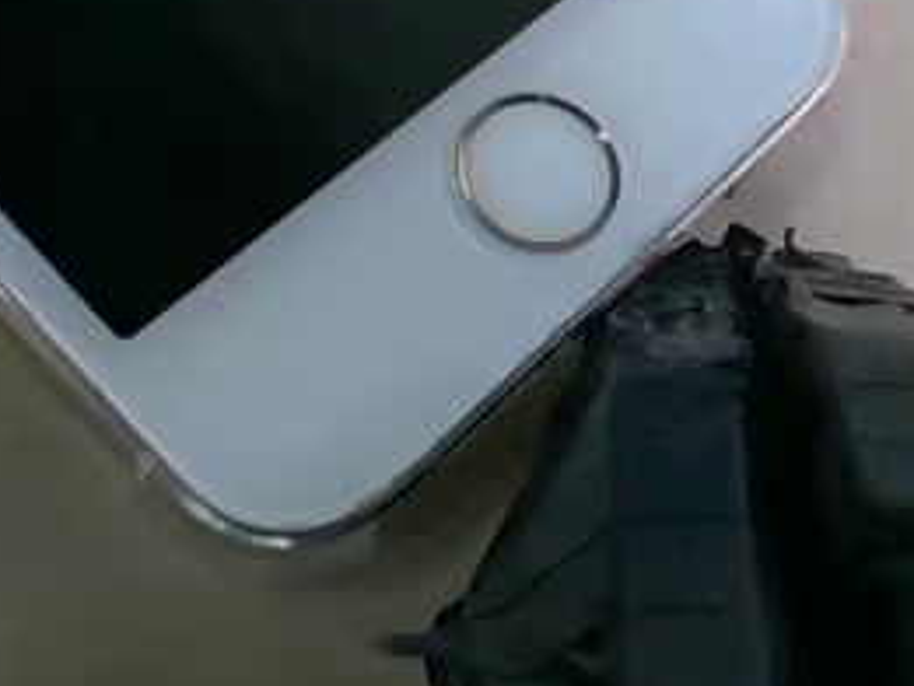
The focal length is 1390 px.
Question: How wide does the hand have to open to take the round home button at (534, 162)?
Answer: 1.1 cm

